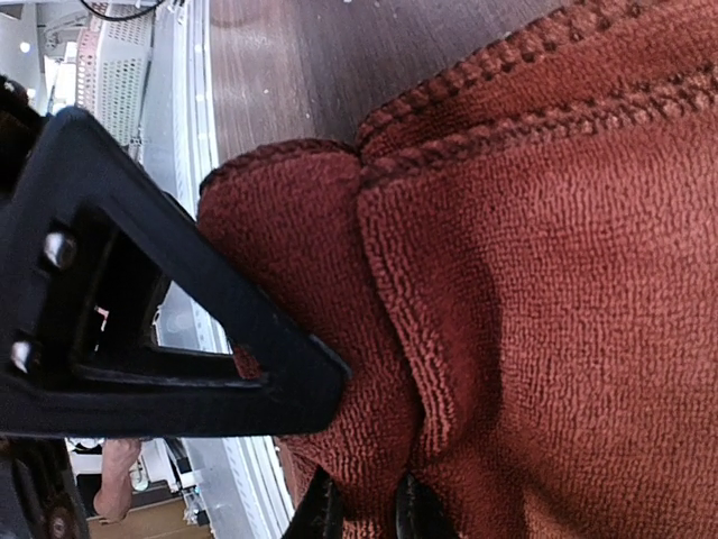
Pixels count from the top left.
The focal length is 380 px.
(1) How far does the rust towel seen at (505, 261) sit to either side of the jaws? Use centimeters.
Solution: Right by 2.5 centimeters
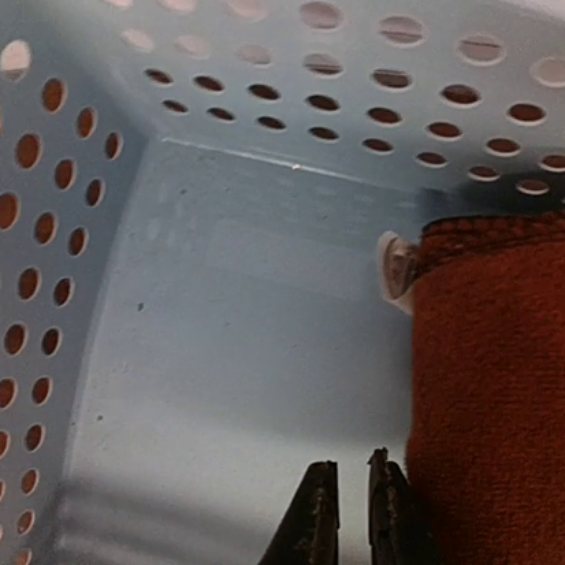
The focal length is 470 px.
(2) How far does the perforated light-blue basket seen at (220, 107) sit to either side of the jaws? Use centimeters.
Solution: Left by 3.6 centimeters
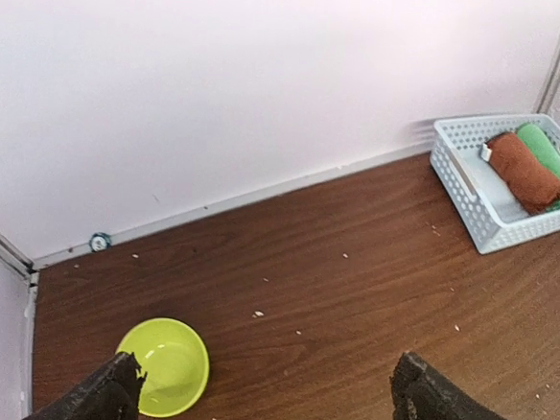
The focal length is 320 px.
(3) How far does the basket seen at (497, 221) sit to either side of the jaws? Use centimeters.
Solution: Right by 28.3 centimeters
